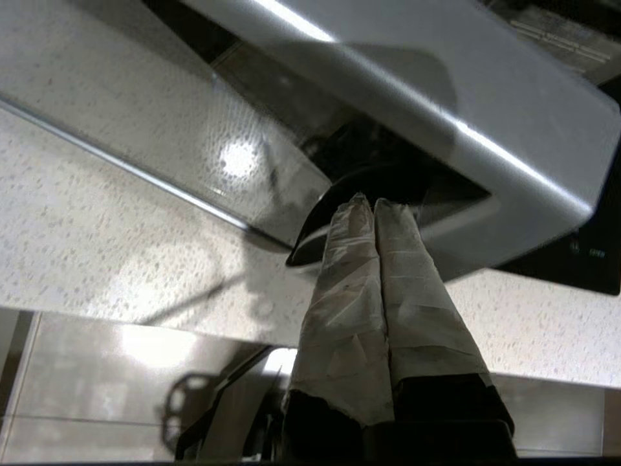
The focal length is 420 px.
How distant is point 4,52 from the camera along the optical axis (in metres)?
0.315

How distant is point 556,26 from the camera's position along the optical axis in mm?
187

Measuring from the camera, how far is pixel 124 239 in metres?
0.331

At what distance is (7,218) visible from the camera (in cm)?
30.6

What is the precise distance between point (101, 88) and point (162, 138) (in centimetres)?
5.8

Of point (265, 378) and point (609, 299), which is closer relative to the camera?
point (609, 299)

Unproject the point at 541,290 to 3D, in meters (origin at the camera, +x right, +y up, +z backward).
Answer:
(0.238, -0.060, -0.418)

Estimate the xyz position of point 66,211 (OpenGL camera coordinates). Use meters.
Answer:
(-0.182, 0.016, -0.322)

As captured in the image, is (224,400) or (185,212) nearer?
(185,212)

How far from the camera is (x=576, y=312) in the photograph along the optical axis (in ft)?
1.404

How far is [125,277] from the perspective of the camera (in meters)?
0.324

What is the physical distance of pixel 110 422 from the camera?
97.9cm

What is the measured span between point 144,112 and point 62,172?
0.254 ft

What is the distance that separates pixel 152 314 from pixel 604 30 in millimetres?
331

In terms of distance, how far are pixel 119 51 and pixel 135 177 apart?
102 mm

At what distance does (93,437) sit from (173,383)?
0.205 m

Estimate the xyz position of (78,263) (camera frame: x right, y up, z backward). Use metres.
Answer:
(-0.172, -0.022, -0.317)

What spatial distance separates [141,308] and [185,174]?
4.39 inches

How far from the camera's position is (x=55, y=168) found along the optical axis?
1.062 feet

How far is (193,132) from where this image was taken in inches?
13.95

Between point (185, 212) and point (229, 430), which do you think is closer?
point (185, 212)
